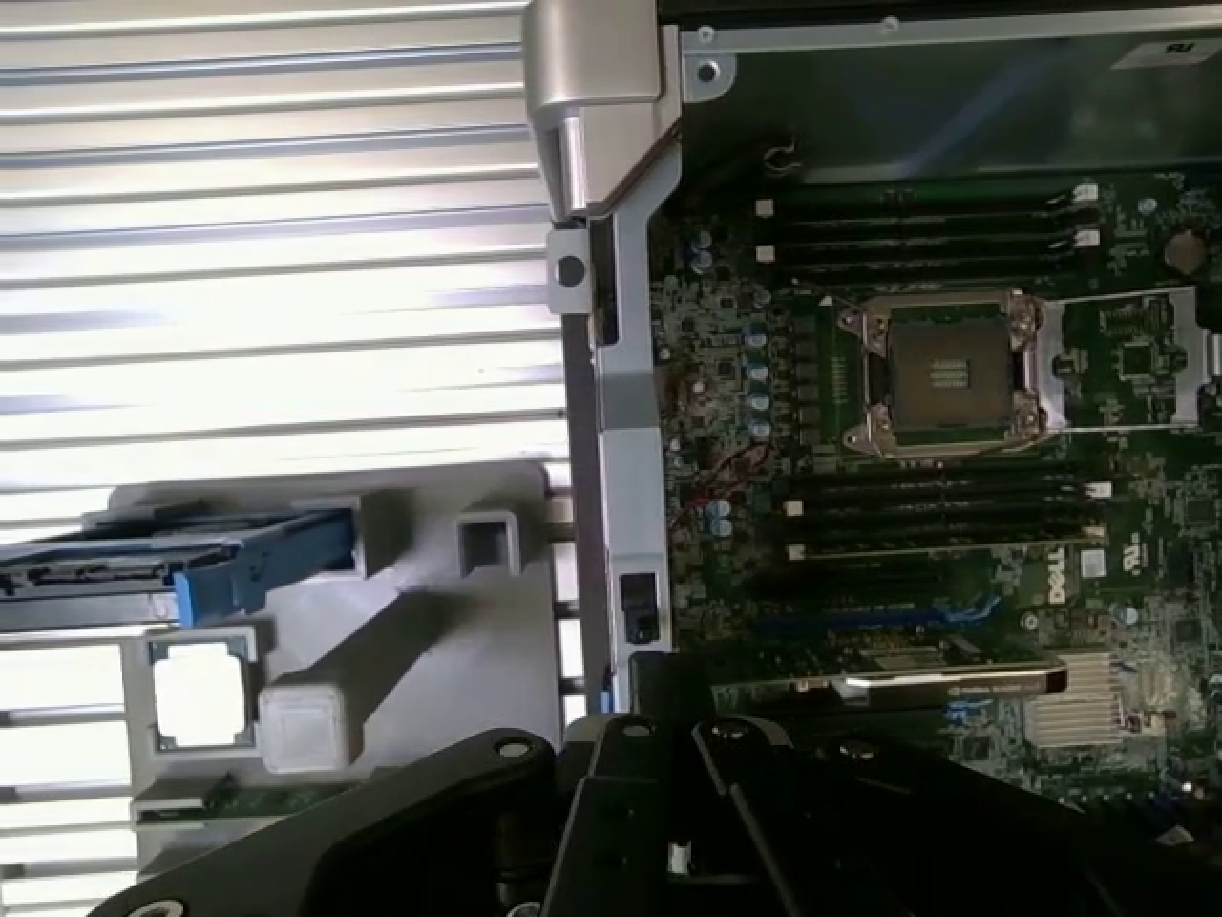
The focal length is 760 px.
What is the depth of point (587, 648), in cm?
36.9
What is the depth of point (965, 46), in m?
0.213
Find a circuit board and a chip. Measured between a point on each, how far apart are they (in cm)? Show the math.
Circuit board: at (881, 516), depth ≈ 35.4 cm
Chip: at (951, 377), depth ≈ 35.4 cm
Difference in the image plane ≈ 7.4 cm
Depth difference = 35.4 − 35.4 = 0.0 cm
Total distance = √(difference in the image plane² + depth difference²) = √(7.4² + 0.0²) = 7.4 cm
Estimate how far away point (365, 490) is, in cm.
37.5
